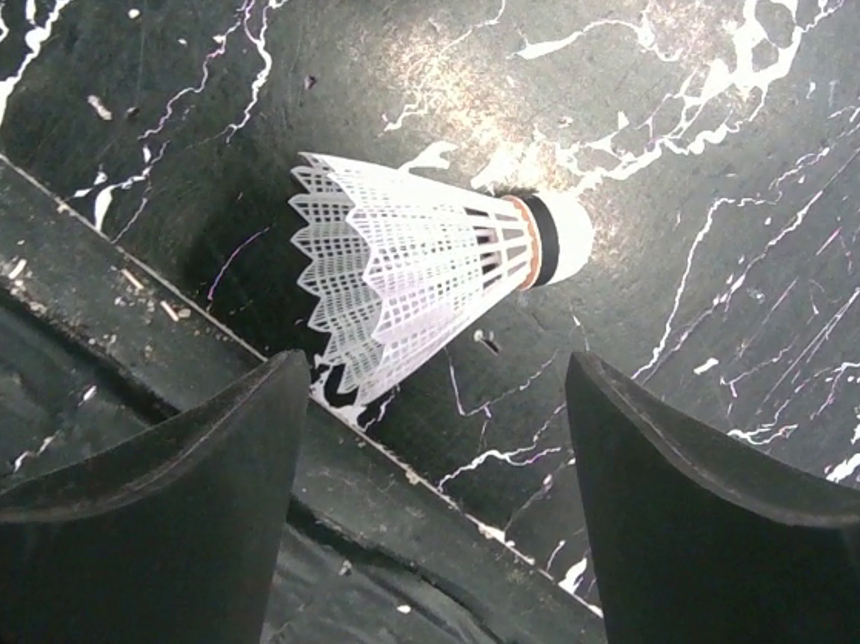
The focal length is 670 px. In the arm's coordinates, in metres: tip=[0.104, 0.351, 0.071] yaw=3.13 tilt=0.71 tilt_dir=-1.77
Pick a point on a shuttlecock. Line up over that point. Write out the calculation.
Shuttlecock: pixel (420, 248)
Going straight down, the gripper lands at: (408, 317)
Gap right in the picture ≈ -0.002 m
Gap up in the picture ≈ 0.027 m
Picture right, in the arm's axes = (cos(yaw), sin(yaw)) = (cos(3.13), sin(3.13)) = (-1.000, 0.012)
Picture up, in the arm's axes = (-sin(yaw), cos(yaw)) = (-0.012, -1.000)
Move = gap right · picture right + gap up · picture up = -0.002 · (-1.000, 0.012) + 0.027 · (-0.012, -1.000) = (0.002, -0.027) m
Target = tip + move = (0.104, 0.351) + (0.002, -0.027) = (0.106, 0.324) m
Distance to move = √(0.002² + (-0.027)²) = 0.027 m
Already lined up (within 0.02 m)? 0.027 ≥ 0.02, so no
